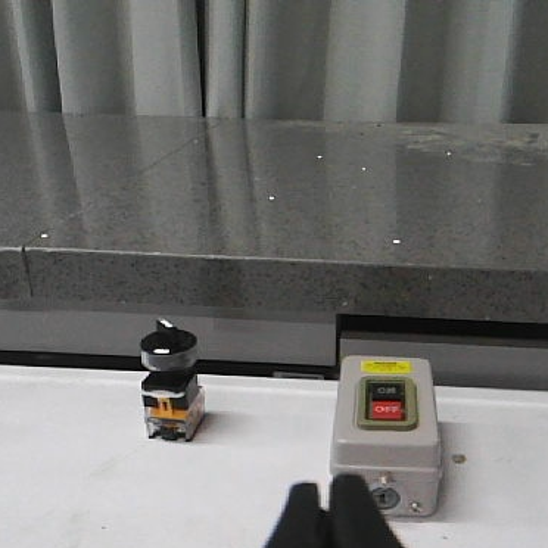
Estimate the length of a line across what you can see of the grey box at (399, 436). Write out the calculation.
Physical size ≈ 5.6 cm
Endpoints: (332, 436), (439, 436)
Apparent size = 439 − 332 = 107 px
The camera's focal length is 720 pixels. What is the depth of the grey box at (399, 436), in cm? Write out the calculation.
Depth = focal length × physical size ÷ apparent size = 720 × 5.6 ÷ 107 = 37.7 cm
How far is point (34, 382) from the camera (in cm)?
53.5
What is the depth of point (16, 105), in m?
1.144
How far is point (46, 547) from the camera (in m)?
0.377
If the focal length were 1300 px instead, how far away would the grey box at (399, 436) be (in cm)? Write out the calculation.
Depth = focal length × physical size ÷ apparent size = 1300 × 5.6 ÷ 107 = 68.0 cm
